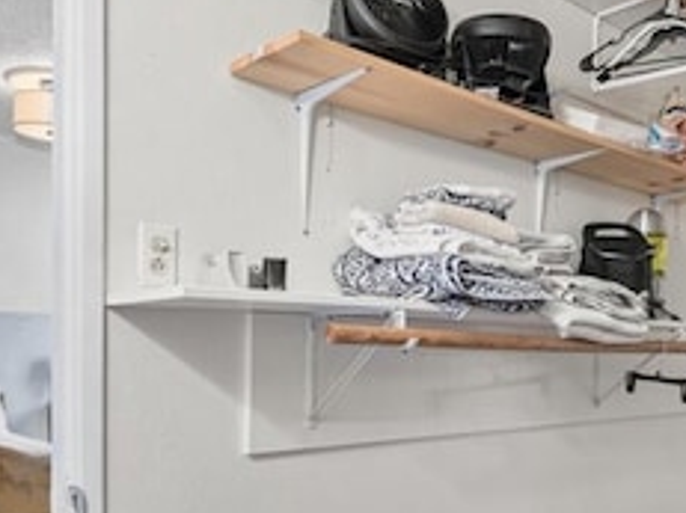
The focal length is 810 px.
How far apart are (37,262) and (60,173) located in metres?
4.58

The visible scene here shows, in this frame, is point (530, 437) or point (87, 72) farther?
point (530, 437)

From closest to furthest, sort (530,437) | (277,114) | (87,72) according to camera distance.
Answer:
(87,72), (277,114), (530,437)

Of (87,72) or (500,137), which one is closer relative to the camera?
(87,72)

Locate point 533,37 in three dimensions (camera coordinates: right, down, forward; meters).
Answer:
(0.44, -0.49, 1.86)

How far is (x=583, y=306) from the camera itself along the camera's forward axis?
5.98 ft

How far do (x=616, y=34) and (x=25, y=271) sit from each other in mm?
4411

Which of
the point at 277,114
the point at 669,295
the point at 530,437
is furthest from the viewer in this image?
the point at 669,295

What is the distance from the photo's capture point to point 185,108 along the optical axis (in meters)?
1.58

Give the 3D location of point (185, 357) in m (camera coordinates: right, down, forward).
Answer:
(-0.29, 0.20, 1.54)

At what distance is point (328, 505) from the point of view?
1710 millimetres

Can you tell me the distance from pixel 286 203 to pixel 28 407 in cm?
482

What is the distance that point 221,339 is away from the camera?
1.58 metres

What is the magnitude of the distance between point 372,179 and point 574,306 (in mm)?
539

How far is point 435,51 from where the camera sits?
1708 millimetres

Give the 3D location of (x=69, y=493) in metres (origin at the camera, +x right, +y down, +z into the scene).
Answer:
(-0.46, 0.41, 1.40)

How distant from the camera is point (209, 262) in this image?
1576 millimetres

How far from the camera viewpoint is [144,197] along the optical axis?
1.51 metres

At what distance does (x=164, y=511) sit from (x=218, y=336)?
1.12 feet

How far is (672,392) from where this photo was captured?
2.63m

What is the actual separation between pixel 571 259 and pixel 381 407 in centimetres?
57

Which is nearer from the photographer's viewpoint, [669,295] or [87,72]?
[87,72]

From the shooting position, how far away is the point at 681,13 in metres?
2.12
